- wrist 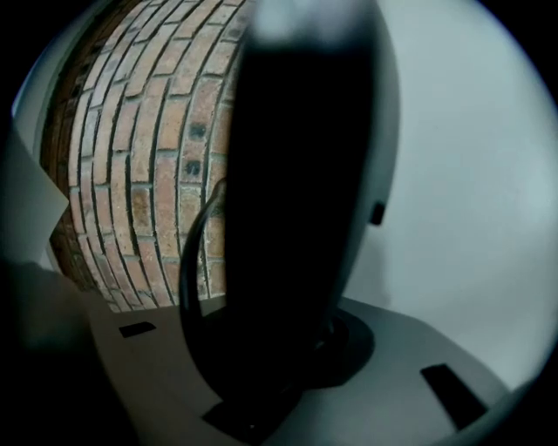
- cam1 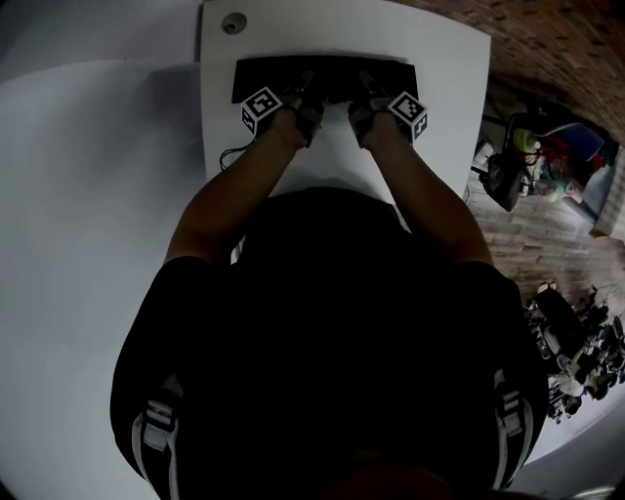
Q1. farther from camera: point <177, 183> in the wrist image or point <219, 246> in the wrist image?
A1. point <219, 246> in the wrist image

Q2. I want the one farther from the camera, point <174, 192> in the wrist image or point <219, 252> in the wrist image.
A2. point <219, 252> in the wrist image

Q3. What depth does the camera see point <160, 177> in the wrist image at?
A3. 24.4cm

